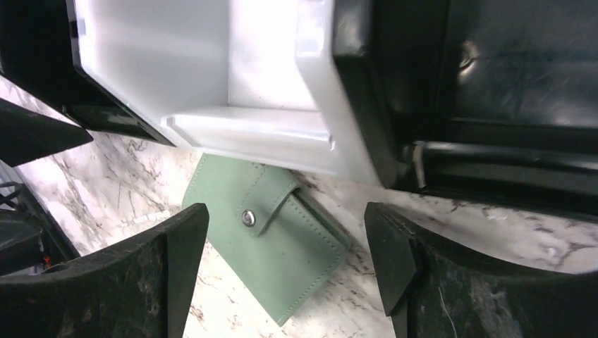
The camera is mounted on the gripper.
Q: How big is the gap between the gripper tips and the sage-green card holder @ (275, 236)? Report lengths in centimeters. Reply in plain English.
A: The sage-green card holder is 2.5 cm away.
